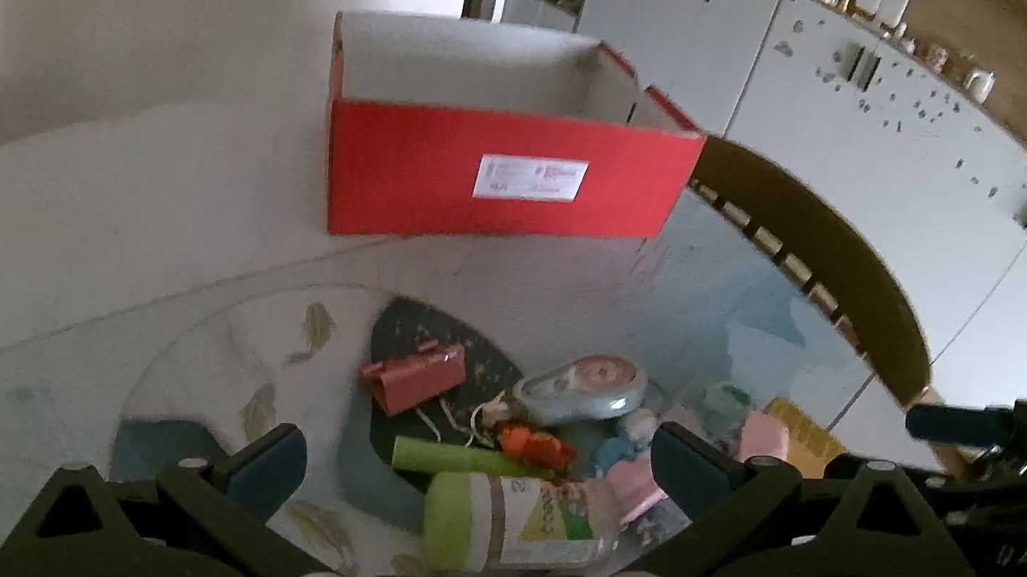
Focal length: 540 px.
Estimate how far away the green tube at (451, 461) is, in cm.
25.6
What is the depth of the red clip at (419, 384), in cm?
28.7
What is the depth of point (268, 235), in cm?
35.8
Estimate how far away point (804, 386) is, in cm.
34.7
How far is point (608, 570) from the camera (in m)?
0.23
